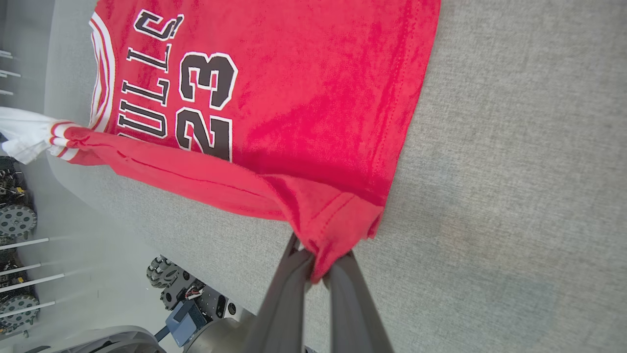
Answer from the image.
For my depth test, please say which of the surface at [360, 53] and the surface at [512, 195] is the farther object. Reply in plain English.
Of the surface at [360, 53] and the surface at [512, 195], the one farther from the camera is the surface at [360, 53].
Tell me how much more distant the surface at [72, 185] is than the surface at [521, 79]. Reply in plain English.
From the camera, the surface at [72, 185] is more distant than the surface at [521, 79] by 0.237 m.
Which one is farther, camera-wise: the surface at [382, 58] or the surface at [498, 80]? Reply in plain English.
In terms of distance to the camera, between the surface at [382, 58] and the surface at [498, 80] the larger belongs to the surface at [382, 58].
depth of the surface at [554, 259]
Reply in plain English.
From the viewpoint of this photo, the surface at [554, 259] is 0.117 m away.
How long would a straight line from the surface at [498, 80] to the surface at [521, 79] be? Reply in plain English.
The real-world distance between the surface at [498, 80] and the surface at [521, 79] is approximately 0.011 m.
